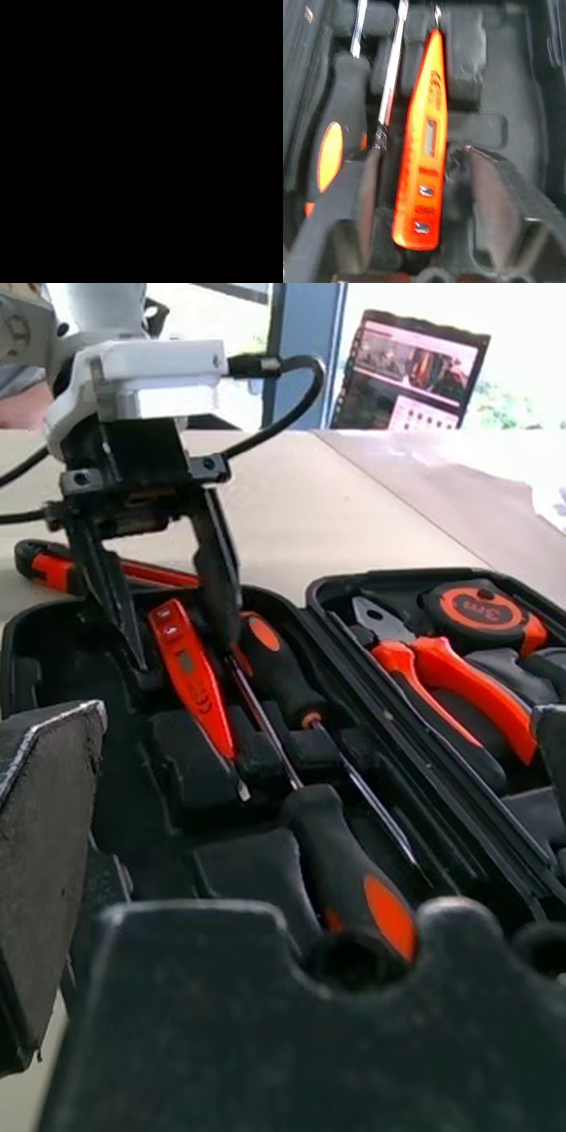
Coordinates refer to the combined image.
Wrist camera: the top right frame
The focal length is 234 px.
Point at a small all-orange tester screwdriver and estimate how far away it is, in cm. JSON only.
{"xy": [423, 148], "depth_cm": 10.1}
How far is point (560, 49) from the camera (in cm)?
11.2
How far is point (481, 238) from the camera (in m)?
0.096
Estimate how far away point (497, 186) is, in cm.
7.8
